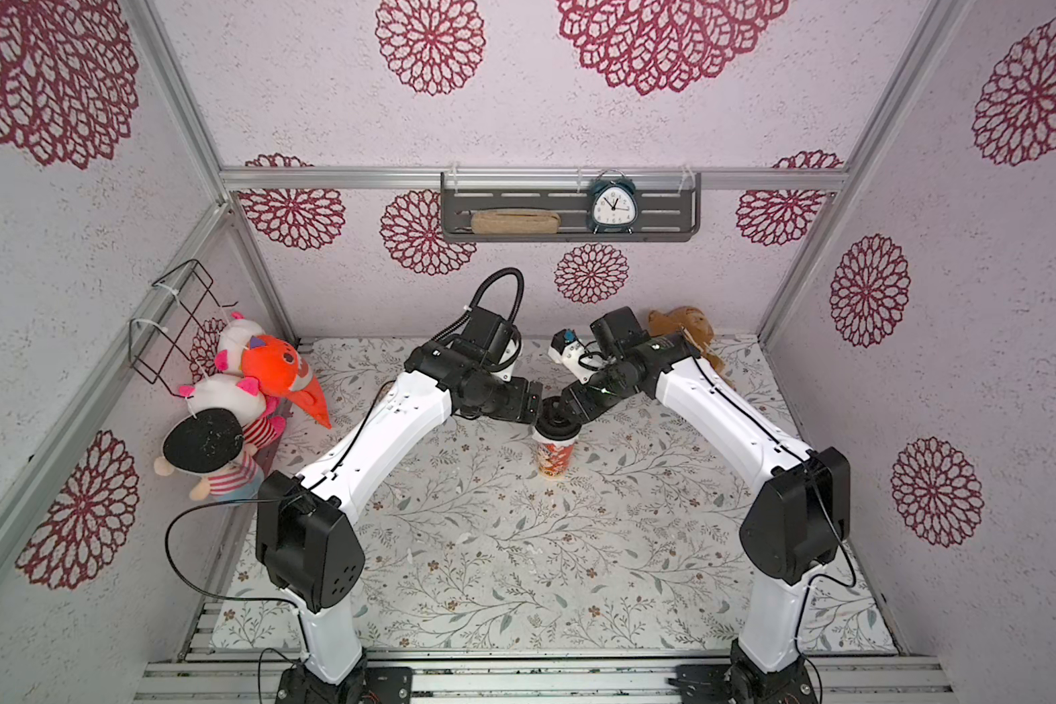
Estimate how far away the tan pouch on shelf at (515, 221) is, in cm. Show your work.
True span ≈ 16.7 cm
Endpoints: (469, 221), (561, 221)
Span in pixels = 561 - 469 = 92 px
Focal length ≈ 500 px
Distance = focal length * true span / span in pixels = 500 * 16.7 / 92 = 90.8 cm
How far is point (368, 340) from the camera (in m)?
1.245
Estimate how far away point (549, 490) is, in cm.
98.2
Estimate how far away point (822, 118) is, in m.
0.888
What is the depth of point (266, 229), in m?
1.042
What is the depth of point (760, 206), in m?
1.019
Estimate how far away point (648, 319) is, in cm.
115.0
